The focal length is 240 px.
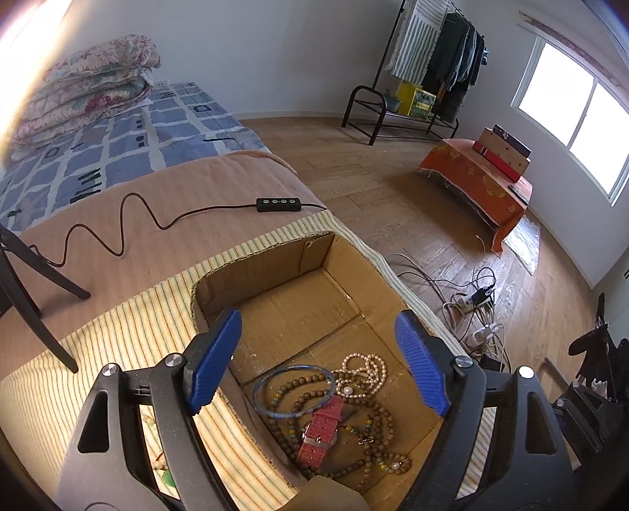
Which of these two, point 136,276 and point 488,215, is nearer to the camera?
point 136,276

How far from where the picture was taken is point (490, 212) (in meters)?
1.106

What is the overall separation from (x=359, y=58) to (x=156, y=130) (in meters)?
1.719

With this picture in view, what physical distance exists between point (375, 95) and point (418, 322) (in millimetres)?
2089

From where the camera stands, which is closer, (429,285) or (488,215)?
(429,285)

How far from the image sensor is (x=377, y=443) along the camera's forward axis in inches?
6.38

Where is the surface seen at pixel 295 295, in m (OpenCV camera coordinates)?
(-0.022, 0.051, 0.262)

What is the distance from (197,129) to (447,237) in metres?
1.086

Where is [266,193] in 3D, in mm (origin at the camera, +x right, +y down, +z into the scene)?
(-80, -90, 386)

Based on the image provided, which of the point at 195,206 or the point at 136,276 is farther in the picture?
the point at 195,206

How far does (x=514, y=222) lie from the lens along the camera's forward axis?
3.249ft

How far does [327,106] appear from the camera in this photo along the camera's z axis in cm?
172.5

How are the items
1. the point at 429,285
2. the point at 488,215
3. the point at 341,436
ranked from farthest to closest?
the point at 488,215
the point at 429,285
the point at 341,436

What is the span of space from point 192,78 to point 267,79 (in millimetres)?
499

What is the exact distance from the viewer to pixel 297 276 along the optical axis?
27.7 centimetres

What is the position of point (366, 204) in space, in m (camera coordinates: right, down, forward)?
(0.218, -0.185, 1.012)

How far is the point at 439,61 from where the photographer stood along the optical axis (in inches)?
51.08

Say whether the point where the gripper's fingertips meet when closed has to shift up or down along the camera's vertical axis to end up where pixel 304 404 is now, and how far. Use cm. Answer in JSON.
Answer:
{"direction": "down", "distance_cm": 10.7}

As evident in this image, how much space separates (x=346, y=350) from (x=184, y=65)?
4.993 feet

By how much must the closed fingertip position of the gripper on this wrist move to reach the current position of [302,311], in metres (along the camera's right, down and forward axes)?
(-0.013, 0.032, 0.120)

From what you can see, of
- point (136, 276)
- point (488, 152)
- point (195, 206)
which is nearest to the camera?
point (136, 276)

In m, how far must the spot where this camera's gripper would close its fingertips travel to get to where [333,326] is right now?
0.126

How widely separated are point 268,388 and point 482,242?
1.307 m

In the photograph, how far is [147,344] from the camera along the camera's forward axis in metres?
0.184

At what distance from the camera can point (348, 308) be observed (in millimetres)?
265

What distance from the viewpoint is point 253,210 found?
351 millimetres

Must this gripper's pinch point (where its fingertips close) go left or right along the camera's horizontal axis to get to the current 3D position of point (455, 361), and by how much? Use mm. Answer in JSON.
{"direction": "right", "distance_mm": 50}
